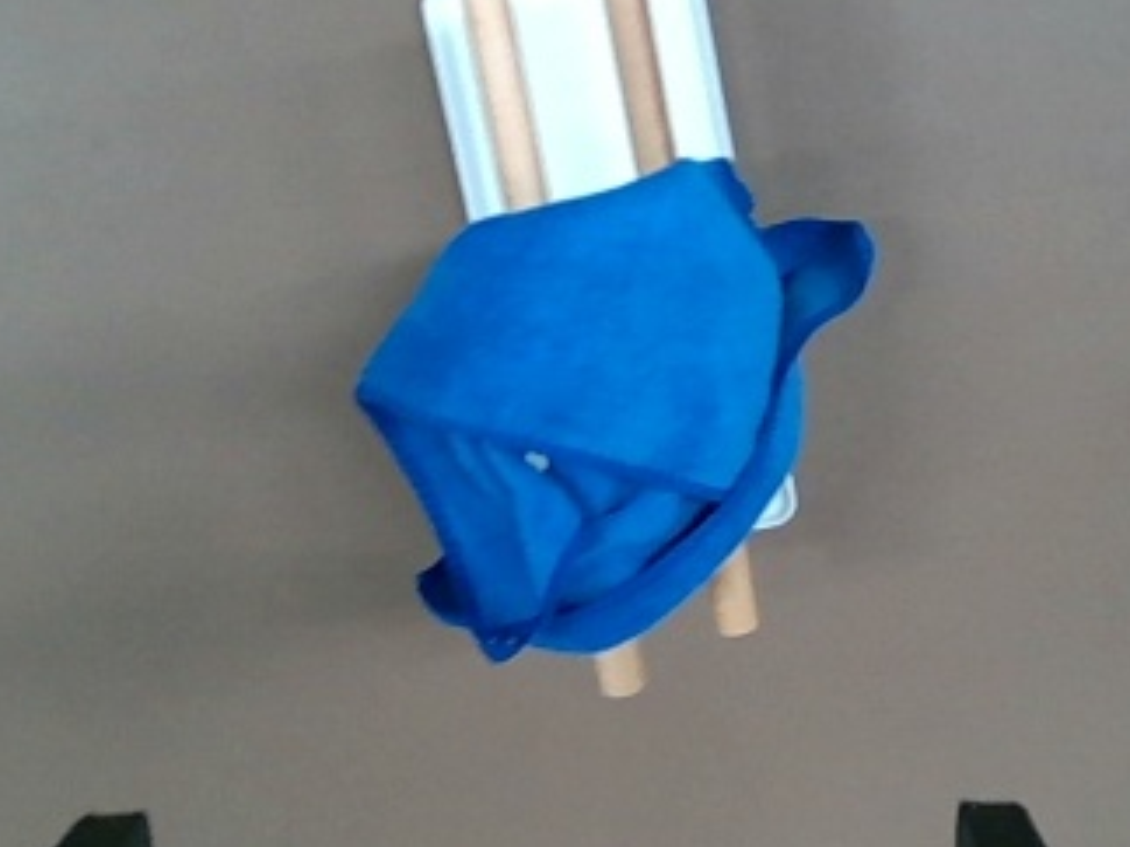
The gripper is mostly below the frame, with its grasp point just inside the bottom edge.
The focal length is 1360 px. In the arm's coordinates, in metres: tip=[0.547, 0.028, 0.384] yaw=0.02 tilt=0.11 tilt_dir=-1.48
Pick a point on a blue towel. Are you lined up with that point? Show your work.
Blue towel: pixel (578, 393)
Where the gripper would land: (606, 360)
Offset right in the image ~ -0.008 m
Offset up in the image ~ -0.010 m
Image right, in the arm's axes = (cos(yaw), sin(yaw)) = (cos(0.02), sin(0.02)) = (1.000, 0.020)
Image up, in the arm's axes = (-sin(yaw), cos(yaw)) = (-0.020, 1.000)
Move = offset right * image right + offset up * image up = -0.008 * (1.000, 0.020) + (-0.010) * (-0.020, 1.000) = (-0.008, -0.010) m
Goal = tip + move = (0.547, 0.028) + (-0.008, -0.010) = (0.539, 0.018) m
Length of the move = sqrt((-0.008)**2 + (-0.010)**2) = 0.013 m
Lined up (within 0.02 m)? 0.013 < 0.02, so yes
